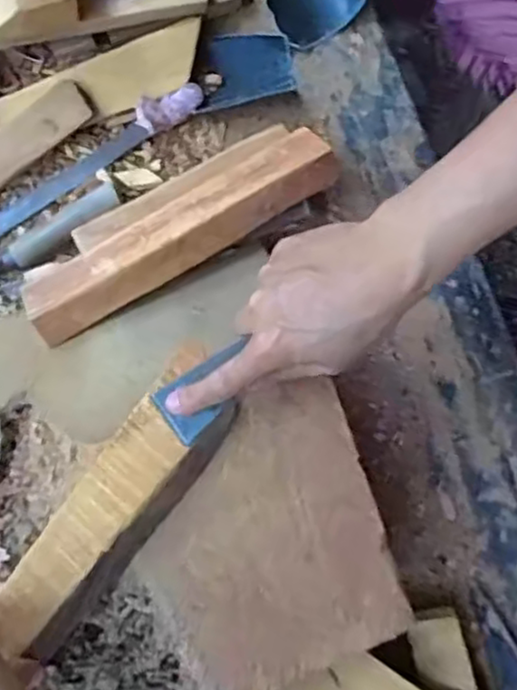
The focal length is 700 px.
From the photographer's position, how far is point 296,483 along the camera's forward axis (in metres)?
0.489

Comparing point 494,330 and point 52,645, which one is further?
point 494,330

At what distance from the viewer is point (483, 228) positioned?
0.355 meters

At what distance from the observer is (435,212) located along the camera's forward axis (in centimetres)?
35.4

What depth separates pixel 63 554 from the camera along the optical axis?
46.0 cm

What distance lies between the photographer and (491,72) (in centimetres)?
77.1

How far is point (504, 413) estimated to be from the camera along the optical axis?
0.663m

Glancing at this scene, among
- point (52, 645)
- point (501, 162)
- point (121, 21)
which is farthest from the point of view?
point (121, 21)

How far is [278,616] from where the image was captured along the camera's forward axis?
484 millimetres

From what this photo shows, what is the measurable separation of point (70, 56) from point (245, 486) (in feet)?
1.476

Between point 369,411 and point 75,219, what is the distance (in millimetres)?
320

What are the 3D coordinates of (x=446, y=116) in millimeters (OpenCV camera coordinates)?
(367, -452, 1366)

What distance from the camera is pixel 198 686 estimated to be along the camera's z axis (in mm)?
487

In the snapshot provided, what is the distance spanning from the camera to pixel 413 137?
0.681m

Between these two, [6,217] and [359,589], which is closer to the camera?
[359,589]

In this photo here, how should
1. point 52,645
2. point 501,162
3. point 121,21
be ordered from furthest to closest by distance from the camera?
point 121,21 > point 52,645 > point 501,162

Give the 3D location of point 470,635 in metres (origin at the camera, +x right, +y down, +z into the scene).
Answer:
(0.168, 0.229, 0.640)

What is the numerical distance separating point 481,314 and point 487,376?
0.182 ft

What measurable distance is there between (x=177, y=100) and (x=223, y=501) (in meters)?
0.376

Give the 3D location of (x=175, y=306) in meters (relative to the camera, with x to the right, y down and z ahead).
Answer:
(-0.072, -0.034, 0.595)

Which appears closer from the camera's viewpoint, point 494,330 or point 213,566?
point 213,566

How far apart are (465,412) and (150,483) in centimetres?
32.2

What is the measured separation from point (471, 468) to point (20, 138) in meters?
0.505
